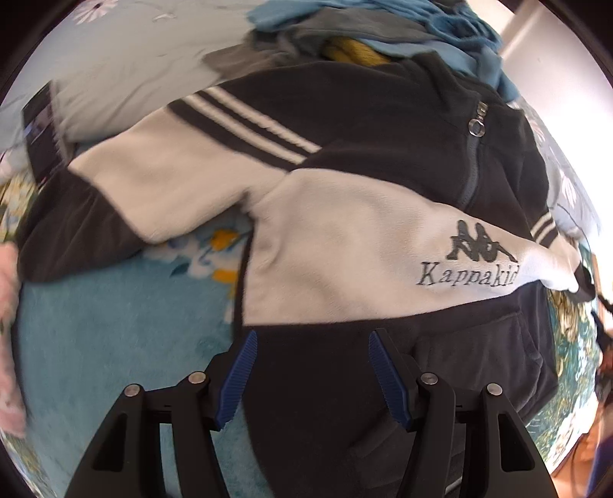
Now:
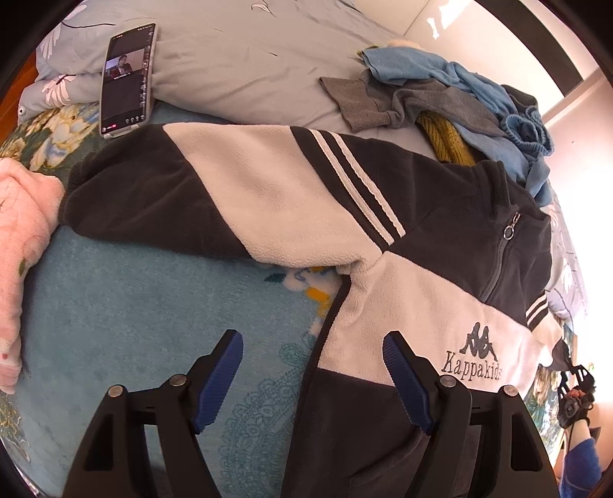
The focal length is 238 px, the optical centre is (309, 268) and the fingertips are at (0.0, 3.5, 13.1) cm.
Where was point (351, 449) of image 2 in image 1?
[336, 415]
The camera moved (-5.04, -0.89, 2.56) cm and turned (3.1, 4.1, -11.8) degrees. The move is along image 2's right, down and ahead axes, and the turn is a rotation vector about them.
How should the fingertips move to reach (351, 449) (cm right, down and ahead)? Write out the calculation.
Same point in image 1: (336, 415)
Lens distortion: too large to triangulate
Depth: about 16.5 cm
Right of the camera: about 3.8 cm
Down from the camera: about 16.2 cm
Offset = (right, down, depth) - fingertips = (3.8, 16.2, 16.5) - (0.0, 3.5, 13.1) = (3.8, 12.7, 3.4) cm
Would closing now pinch that exact spot? no
